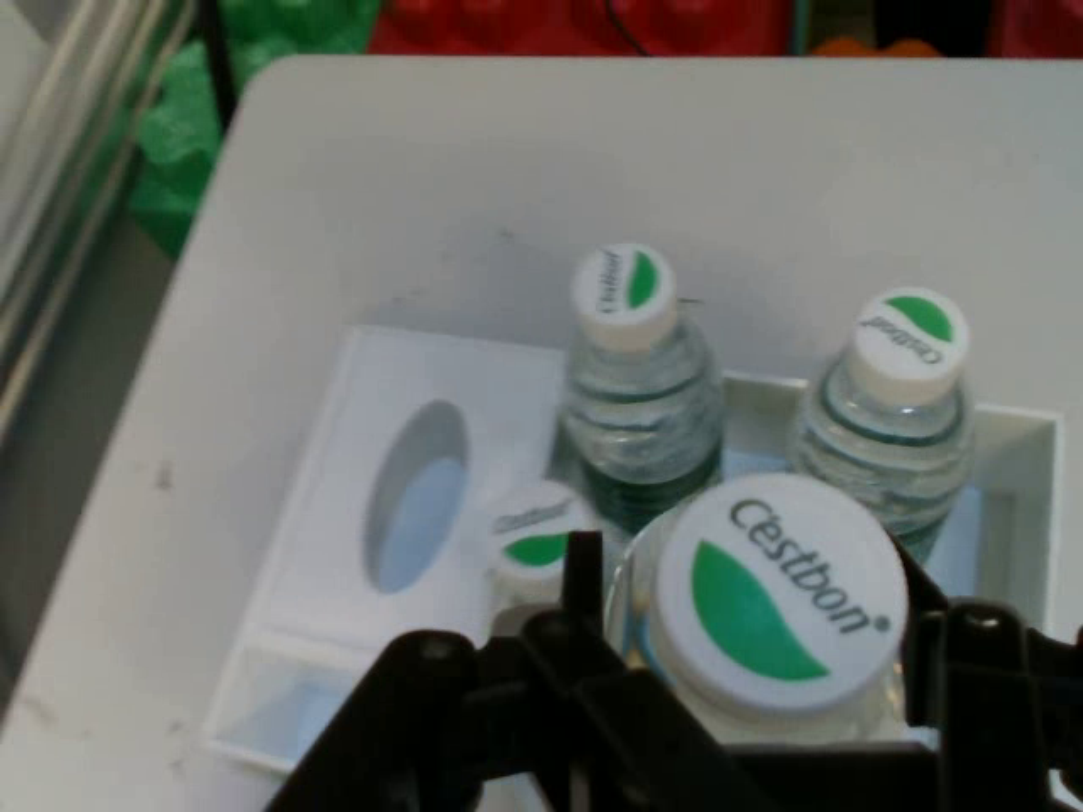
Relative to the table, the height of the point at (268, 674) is 2.4 inches.
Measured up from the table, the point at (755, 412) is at 1.9 inches.
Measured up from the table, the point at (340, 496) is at 3.2 inches.
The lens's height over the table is 18.2 inches.
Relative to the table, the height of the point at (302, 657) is 3.1 inches.
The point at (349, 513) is 3.2 inches above the table.
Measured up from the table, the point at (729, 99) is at 0.0 inches.
